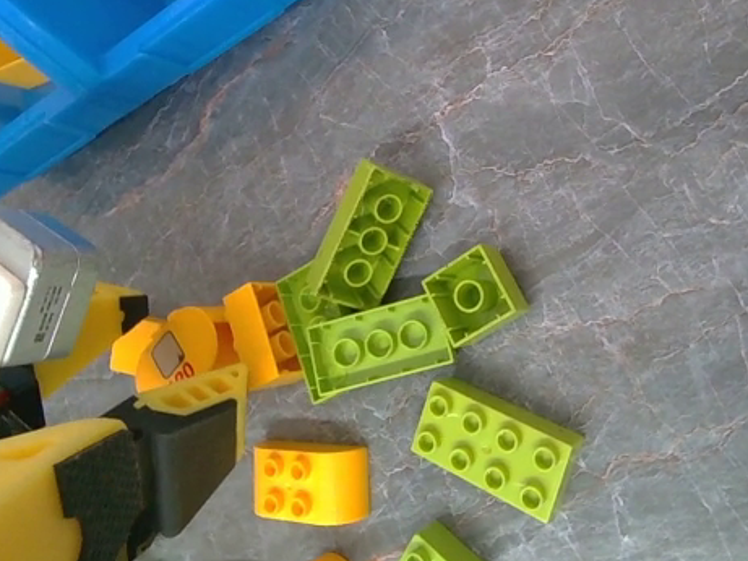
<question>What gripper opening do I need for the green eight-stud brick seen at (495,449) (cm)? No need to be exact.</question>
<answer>4 centimeters</answer>
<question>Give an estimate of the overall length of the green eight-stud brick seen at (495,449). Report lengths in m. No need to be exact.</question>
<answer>0.06 meters</answer>
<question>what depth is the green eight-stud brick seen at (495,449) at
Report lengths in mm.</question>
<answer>252 millimeters</answer>
